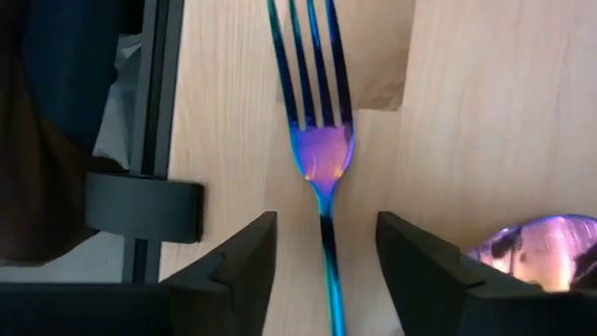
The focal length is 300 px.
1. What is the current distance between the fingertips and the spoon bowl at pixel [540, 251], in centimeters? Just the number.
6.3
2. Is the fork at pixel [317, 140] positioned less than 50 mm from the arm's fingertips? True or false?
True
